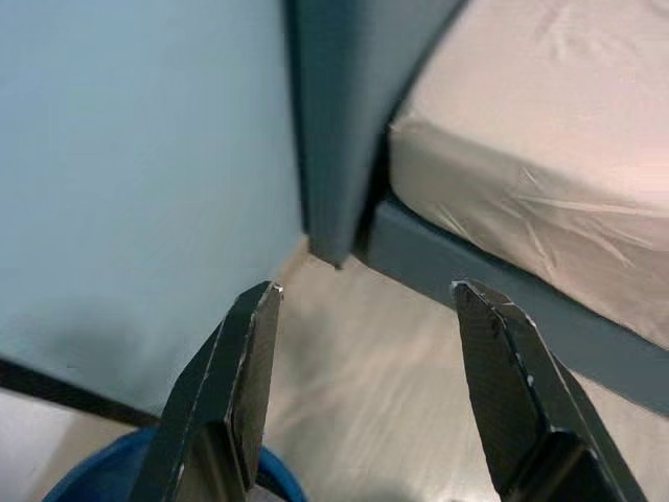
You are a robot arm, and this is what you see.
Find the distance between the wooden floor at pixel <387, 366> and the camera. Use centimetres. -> about 79.7cm
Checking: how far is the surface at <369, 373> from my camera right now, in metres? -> about 0.789m
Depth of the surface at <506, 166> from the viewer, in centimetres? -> about 53.1cm
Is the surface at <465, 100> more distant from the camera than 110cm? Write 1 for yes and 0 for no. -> 0
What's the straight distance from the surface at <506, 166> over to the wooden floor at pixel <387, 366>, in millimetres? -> about 433mm
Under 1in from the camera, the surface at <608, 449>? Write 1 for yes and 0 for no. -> 0
